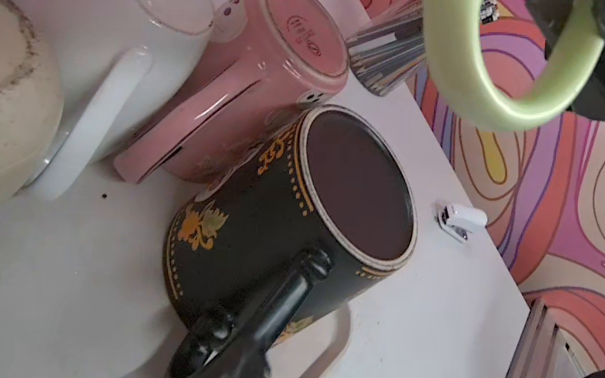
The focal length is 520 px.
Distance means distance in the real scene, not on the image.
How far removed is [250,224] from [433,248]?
13.02 inches

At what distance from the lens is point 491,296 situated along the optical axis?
629 mm

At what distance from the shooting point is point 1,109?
222 mm

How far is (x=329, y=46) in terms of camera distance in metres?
0.353

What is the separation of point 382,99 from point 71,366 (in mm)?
451

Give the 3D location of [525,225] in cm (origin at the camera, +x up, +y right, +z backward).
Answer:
(-5.8, 32.5, -73.4)

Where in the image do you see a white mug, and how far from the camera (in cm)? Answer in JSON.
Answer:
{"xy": [139, 22], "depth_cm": 26.9}

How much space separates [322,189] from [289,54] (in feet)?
0.261

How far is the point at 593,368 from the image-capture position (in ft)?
2.371

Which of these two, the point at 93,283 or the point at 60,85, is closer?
the point at 60,85

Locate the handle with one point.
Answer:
(491,68)

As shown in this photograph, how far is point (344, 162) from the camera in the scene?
314mm

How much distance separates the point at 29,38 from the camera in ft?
0.779

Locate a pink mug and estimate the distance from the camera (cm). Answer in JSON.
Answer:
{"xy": [266, 53], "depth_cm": 31.1}

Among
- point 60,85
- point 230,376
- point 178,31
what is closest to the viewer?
point 230,376

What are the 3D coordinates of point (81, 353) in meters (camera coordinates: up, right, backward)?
(-0.067, -0.095, -0.303)

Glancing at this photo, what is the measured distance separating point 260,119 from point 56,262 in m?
0.116

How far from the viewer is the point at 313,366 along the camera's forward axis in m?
0.391

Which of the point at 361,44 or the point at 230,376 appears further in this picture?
the point at 361,44

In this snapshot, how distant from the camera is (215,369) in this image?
0.314 feet
